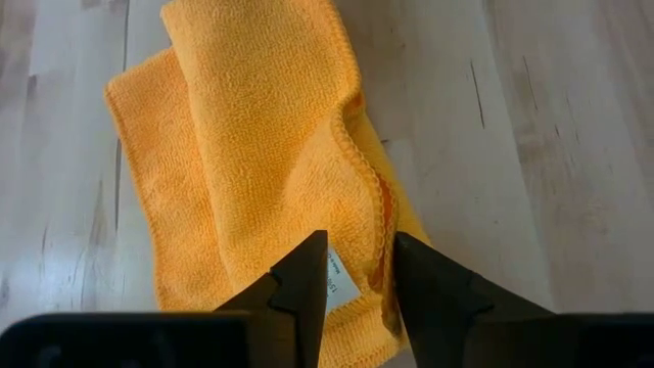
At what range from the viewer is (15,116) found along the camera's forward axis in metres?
0.235

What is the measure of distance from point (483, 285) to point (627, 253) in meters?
0.109

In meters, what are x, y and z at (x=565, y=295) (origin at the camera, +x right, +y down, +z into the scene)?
(0.097, 0.045, 0.134)

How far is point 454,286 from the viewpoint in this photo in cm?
6.7

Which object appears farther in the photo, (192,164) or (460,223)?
(192,164)

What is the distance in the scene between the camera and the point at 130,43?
0.730 feet

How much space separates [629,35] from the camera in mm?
148

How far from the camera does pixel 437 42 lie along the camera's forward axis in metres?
0.169

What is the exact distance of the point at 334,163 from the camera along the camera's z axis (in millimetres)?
125

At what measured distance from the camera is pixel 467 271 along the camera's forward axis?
7.5 centimetres

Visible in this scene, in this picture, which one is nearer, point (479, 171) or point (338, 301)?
point (338, 301)

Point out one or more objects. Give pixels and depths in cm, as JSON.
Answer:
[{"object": "white label", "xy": [345, 288], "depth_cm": 11.7}]

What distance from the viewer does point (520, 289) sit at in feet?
0.454

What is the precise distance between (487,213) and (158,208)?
0.167m

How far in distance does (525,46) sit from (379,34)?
0.237 feet

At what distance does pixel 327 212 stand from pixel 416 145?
0.208 feet

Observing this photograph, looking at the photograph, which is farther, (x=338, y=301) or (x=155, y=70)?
(x=155, y=70)

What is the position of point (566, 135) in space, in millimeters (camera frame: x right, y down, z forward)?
(106, -23, 146)
